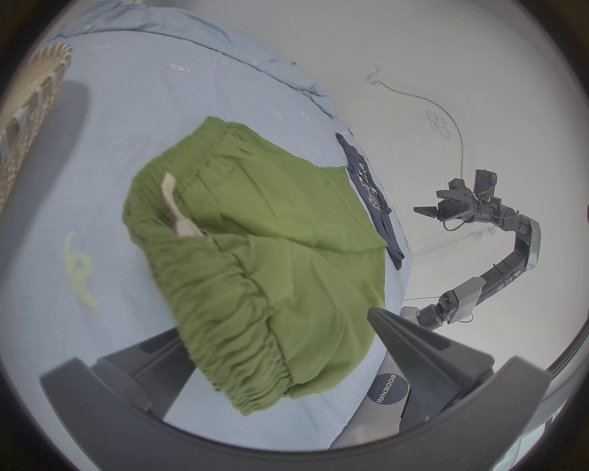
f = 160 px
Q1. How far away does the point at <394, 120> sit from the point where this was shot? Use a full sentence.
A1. The point at <394, 120> has a depth from the camera of 80.4 cm.

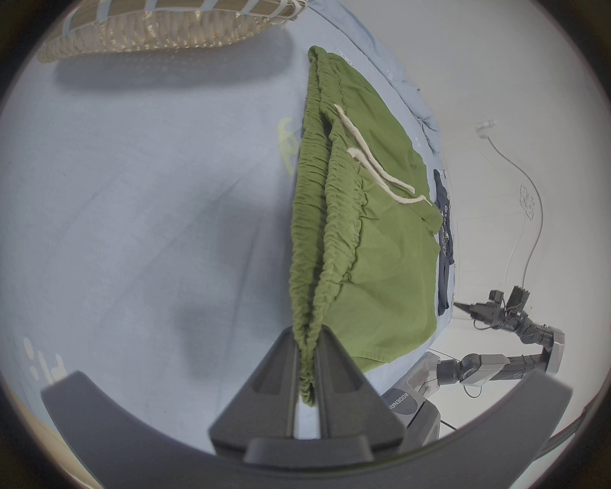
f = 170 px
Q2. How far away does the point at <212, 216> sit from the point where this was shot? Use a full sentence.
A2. The point at <212, 216> has a depth from the camera of 8.5 cm.

